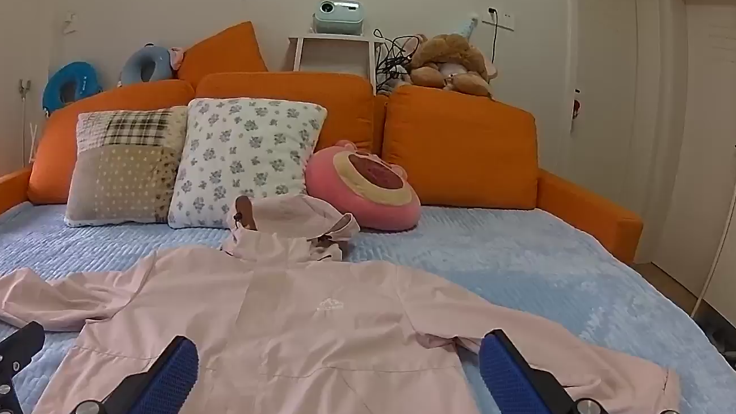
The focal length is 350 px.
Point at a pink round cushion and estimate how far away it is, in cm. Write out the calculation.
Position in the image: (344, 175)
Edge pixels: (309, 161), (419, 215)
Apparent size = sqrt((419 - 309)^2 + (215 - 161)^2) = 123 px
Real size ≈ 33.8 cm
Distance from the camera = focal length * real size / apparent size = 350 * 33.8 / 123 = 96.2 cm
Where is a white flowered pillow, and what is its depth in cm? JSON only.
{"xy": [249, 147], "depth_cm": 87.0}
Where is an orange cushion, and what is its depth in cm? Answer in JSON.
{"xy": [464, 149], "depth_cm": 111.0}
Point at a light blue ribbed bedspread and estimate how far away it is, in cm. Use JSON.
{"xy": [521, 259], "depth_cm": 79.3}
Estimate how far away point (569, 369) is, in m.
0.377
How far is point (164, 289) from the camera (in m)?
0.544
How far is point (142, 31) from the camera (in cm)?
113.8
